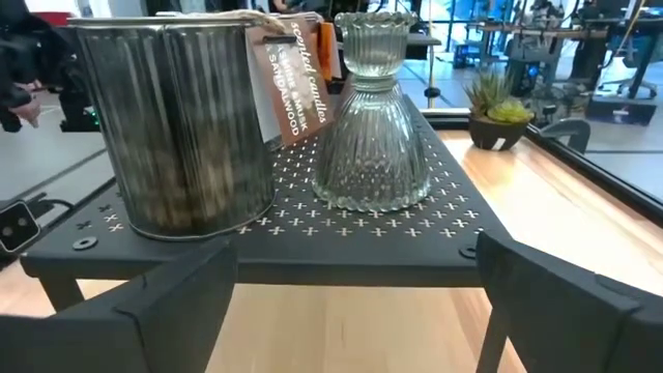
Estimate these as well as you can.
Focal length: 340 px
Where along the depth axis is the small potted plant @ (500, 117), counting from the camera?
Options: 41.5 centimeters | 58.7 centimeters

58.7 centimeters

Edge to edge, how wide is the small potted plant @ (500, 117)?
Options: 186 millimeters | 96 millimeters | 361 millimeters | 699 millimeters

96 millimeters

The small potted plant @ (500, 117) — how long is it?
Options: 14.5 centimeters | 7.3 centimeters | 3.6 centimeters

14.5 centimeters

